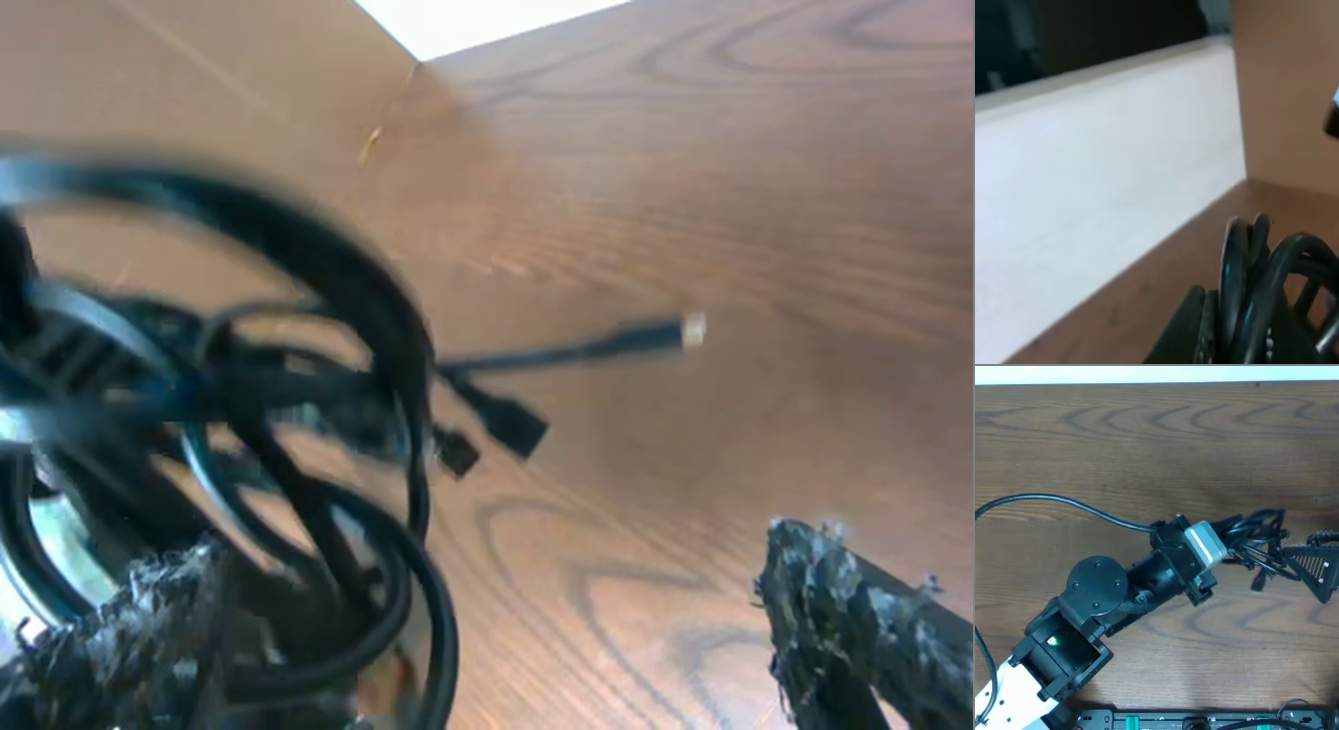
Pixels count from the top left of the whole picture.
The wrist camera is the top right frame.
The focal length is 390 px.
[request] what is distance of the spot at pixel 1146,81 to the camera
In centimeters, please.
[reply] 76.6 cm
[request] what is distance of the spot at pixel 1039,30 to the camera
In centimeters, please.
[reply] 72.0 cm
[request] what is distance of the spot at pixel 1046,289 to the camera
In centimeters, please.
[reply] 69.0 cm
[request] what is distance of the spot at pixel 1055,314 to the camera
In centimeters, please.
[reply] 70.9 cm
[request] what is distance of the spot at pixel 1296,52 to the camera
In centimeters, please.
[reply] 82.3 cm
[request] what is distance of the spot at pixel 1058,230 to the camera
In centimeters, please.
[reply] 68.7 cm
